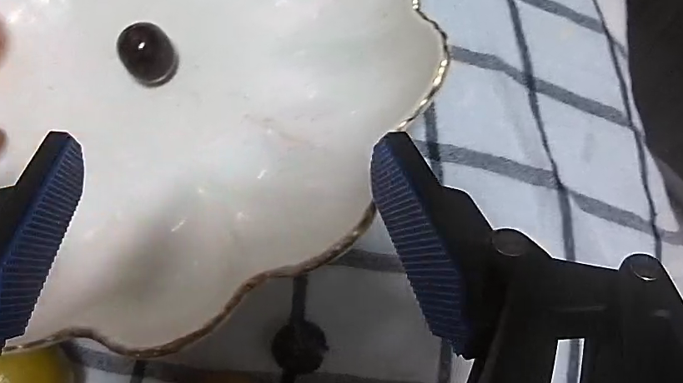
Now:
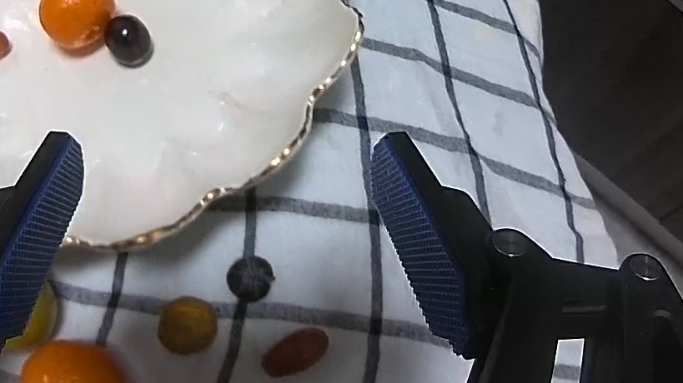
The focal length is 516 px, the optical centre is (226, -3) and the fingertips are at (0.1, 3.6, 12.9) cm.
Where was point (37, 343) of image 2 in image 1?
out of view
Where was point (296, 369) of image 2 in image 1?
out of view
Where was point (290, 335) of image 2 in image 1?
out of view
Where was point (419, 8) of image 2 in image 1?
[495, 2]
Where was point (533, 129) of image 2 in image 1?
[625, 154]
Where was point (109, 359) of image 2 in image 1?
out of view
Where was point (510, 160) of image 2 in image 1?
[600, 193]
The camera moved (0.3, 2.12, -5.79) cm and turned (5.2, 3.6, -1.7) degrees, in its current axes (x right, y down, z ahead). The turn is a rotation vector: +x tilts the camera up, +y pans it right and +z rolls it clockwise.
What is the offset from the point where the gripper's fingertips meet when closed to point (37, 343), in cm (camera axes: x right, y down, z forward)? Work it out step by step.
In image 1: out of view, so can't triangulate
Depth ~ 18.4 cm
Right of the camera ~ -8.6 cm
Down from the camera ~ 15.8 cm
From the fingertips = (right, down, depth) - fingertips = (-8.6, 15.8, 18.4) - (0.1, 3.6, 12.9) = (-8.7, 12.2, 5.5) cm
Between the fingers? no
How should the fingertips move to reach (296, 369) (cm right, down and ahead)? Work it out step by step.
In image 1: out of view, so can't triangulate
Depth ~ 17.6 cm
Right of the camera ~ 3.0 cm
Down from the camera ~ 15.8 cm
From the fingertips = (right, down, depth) - fingertips = (3.0, 15.8, 17.6) - (0.1, 3.6, 12.9) = (2.9, 12.2, 4.7) cm
Between the fingers? no
